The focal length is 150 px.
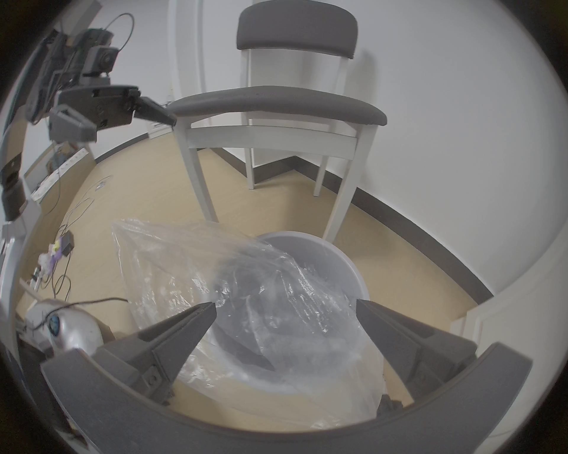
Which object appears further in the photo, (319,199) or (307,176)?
(307,176)

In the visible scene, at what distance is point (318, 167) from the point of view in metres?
0.770

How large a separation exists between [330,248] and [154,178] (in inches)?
47.93

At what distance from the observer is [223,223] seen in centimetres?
60.3

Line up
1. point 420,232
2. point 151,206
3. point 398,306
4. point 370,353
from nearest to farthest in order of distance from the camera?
1. point 370,353
2. point 398,306
3. point 420,232
4. point 151,206

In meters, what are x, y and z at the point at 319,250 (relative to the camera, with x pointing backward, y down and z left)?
(-0.258, 0.039, -0.061)

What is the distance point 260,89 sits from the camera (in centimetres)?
17.0

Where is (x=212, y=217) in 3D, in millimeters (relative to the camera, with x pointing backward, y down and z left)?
(-405, -27, 202)

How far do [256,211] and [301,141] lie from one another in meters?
0.452

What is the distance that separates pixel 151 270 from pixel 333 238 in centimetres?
61.8

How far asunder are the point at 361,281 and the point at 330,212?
0.491 meters

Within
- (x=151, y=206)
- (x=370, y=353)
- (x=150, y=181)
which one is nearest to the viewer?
(x=370, y=353)

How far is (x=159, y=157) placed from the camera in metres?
1.095

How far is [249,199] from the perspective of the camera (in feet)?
2.300

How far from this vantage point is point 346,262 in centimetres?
22.7

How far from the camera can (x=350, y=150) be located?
0.228 m

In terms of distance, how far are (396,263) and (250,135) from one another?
622mm

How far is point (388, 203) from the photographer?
0.575 metres

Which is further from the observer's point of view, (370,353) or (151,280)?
(151,280)

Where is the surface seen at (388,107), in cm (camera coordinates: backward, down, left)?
(-38.5, -42.4, -36.6)

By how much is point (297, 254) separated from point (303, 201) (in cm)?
46.0

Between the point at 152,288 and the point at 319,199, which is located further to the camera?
the point at 319,199

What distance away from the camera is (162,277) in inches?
16.25
